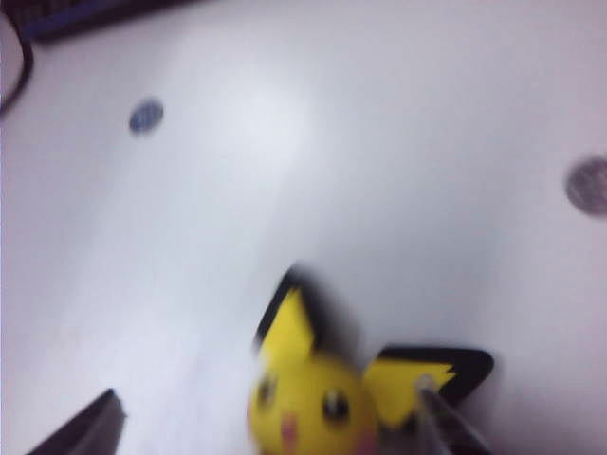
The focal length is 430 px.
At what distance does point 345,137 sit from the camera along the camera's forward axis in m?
0.15

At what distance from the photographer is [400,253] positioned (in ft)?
0.43

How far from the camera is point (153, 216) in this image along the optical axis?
6.97 inches

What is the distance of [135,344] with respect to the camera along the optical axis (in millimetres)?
159

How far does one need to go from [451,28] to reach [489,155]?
0.169 feet

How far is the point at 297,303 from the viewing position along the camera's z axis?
0.423 ft

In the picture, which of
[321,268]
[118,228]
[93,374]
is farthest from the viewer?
[118,228]

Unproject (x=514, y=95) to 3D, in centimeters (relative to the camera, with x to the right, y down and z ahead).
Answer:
(6.3, -4.0, 13.3)

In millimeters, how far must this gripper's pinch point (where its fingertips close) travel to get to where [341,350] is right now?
38

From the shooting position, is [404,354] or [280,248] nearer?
[404,354]

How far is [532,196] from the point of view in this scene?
0.12 m

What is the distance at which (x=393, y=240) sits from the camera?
0.13 m

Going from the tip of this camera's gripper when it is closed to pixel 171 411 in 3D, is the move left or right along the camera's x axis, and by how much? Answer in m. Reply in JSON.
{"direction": "left", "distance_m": 0.037}

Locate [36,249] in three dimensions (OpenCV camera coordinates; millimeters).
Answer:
(-125, 11, 199)

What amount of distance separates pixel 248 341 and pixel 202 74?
12.2 cm

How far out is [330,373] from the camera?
111 millimetres

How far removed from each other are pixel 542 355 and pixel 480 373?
0.052 feet

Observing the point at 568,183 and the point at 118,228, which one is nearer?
the point at 568,183

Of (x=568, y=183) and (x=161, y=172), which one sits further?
(x=161, y=172)

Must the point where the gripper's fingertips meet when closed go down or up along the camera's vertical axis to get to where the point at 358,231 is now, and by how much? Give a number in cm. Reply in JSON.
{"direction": "up", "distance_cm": 3.5}

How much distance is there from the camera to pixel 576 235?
114 millimetres

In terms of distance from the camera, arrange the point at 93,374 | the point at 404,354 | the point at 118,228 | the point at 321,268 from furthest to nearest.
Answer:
the point at 118,228 > the point at 93,374 > the point at 321,268 > the point at 404,354

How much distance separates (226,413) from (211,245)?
58mm

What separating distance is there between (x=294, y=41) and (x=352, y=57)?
0.03m

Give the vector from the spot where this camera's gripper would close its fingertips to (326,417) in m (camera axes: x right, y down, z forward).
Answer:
(0.013, 0.008, 0.007)

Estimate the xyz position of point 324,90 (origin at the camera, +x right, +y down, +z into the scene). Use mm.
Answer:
(6, -51, 163)

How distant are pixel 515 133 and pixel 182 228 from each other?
0.12m
